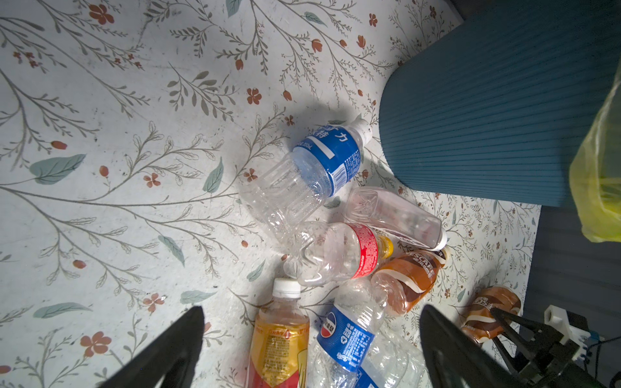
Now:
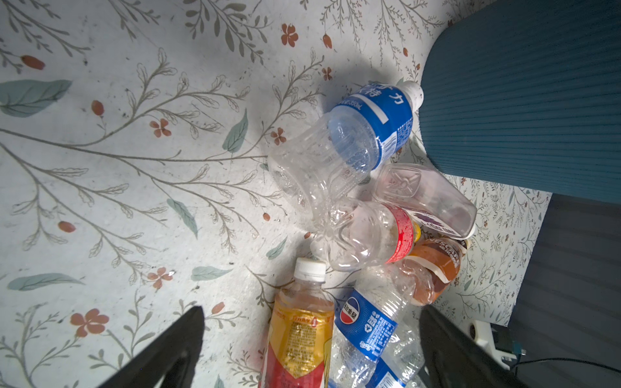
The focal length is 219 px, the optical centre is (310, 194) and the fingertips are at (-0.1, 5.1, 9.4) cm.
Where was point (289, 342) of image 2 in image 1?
[265, 354]
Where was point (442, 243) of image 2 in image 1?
[417, 256]
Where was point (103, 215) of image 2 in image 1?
[107, 253]
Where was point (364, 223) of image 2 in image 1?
[324, 243]
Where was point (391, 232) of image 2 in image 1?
[354, 248]
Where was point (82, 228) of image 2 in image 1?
[91, 264]
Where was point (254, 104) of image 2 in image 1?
[228, 152]
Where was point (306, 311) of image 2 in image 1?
[280, 325]
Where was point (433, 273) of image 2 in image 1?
[404, 284]
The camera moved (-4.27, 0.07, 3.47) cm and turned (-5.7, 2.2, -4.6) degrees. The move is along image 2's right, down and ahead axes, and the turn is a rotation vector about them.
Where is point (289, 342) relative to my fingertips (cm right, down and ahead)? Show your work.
In image 1: (265, 354)
Lens distortion: small
With the camera's turn undone = (265, 354) rotated by (5.7, -2.2, 4.6) degrees = (248, 320)
Shift in x = 248 − 289 = -41 px
Pixels from centre = 248 − 310 = -62 px
Depth = (focal length × move right − pixels from centre × move ahead) ÷ shift = (219 × (-4.27) − (-62) × 3.47) ÷ (-41) = (-935.13 − (-215.14)) ÷ (-41) = -719.99 ÷ (-41) = 17.6 cm
Right of the camera ≈ -1.8 cm
Down from the camera ≈ 11.2 cm
From the fingertips = (right, down, depth) − fingertips = (-1.8, 11.2, 17.6) − (-0.1, 5.1, 9.4) = (-1.7, 6.1, 8.2) cm
Would the fingertips close on that exact spot? no
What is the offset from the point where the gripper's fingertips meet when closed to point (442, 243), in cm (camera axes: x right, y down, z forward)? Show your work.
In image 1: (417, 256)
Lens distortion: small
With the camera's turn undone = (417, 256) rotated by (5.7, -2.2, 4.6) degrees = (400, 240)
Shift in x = 400 − 442 = -42 px
Pixels from centre = 400 − 310 = 90 px
Depth = (focal length × move right − pixels from centre × move ahead) ÷ shift = (219 × (-4.27) − 90 × 3.47) ÷ (-42) = (-935.13 − 312.3) ÷ (-42) = -1247.43 ÷ (-42) = 29.7 cm
Right of the camera ≈ 18.0 cm
Down from the camera ≈ 6.3 cm
From the fingertips = (right, down, depth) − fingertips = (18.0, 6.3, 29.7) − (-0.1, 5.1, 9.4) = (18.1, 1.2, 20.3) cm
Would the fingertips close on that exact spot? no
